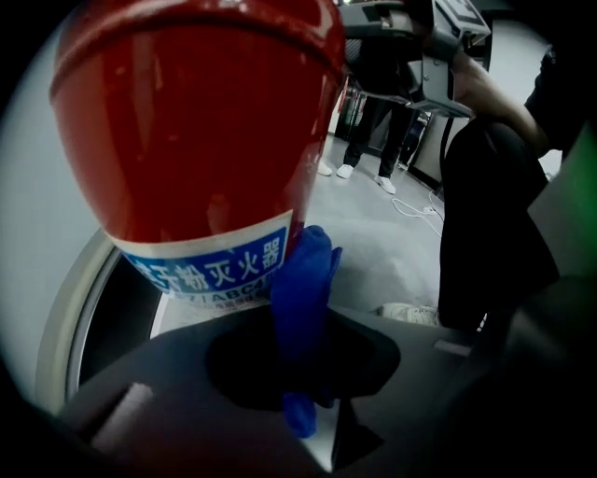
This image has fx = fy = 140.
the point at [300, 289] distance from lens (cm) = 8
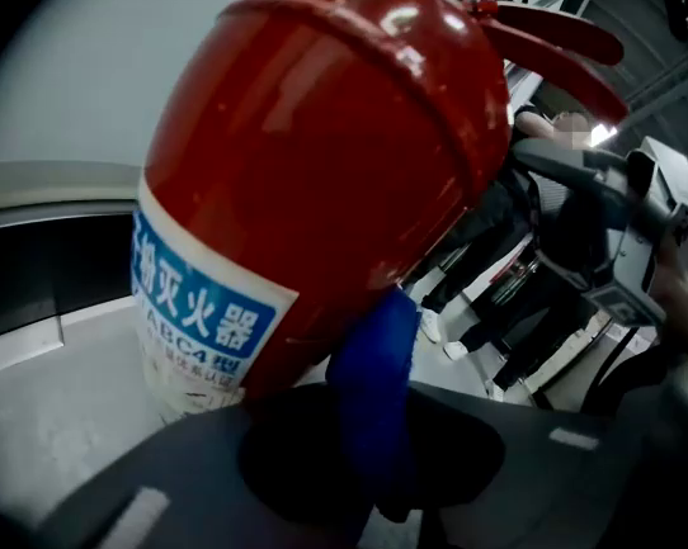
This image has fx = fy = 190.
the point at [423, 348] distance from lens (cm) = 82
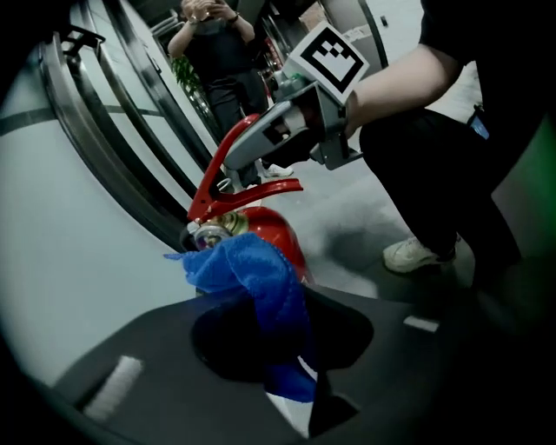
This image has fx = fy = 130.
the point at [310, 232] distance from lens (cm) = 61
